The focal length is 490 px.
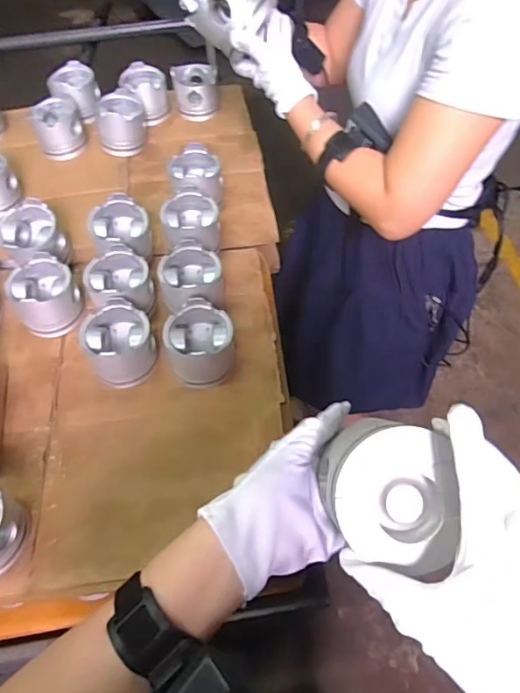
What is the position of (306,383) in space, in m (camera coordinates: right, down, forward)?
(0.099, 0.079, 1.050)

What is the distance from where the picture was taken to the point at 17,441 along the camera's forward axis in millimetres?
654

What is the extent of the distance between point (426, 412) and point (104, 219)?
125.4cm

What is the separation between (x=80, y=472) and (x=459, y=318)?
671 mm

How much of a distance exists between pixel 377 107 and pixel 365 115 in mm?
19

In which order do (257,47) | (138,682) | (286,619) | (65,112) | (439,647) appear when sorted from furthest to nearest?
(286,619), (65,112), (257,47), (138,682), (439,647)

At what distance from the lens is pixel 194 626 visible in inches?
12.29

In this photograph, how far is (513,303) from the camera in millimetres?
1836

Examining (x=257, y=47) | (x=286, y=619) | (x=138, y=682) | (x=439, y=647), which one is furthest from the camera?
(x=286, y=619)

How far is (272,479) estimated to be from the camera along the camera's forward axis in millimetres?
334

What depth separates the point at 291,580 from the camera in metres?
0.67

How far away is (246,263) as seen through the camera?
0.83 meters

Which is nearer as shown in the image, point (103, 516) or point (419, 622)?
point (419, 622)

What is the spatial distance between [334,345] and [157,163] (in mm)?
496

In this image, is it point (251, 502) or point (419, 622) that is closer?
point (419, 622)

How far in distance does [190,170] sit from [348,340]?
1.362 feet

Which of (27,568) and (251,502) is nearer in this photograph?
(251,502)

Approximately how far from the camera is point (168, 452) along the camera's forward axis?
653 mm

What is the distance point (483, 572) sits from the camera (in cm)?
27.6

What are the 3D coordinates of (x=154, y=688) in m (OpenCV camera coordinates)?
(-0.064, 0.207, 0.299)

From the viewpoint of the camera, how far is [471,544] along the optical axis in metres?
0.28

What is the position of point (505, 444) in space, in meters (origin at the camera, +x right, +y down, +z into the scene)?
(0.789, 0.314, 1.588)

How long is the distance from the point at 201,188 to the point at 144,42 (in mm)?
840
